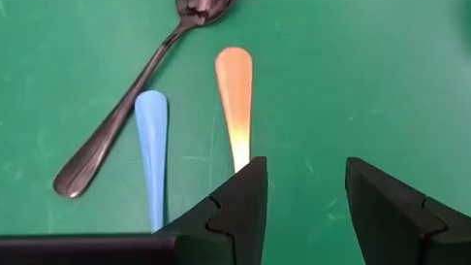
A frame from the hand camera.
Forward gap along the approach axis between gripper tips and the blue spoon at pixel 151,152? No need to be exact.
About 0.05 m

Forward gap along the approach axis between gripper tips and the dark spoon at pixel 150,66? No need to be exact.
About 0.09 m

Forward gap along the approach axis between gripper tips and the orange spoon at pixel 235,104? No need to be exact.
About 0.08 m

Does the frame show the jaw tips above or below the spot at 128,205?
Above

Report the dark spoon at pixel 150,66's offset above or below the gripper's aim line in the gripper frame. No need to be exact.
0.02 m up

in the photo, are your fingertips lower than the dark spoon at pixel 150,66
Yes

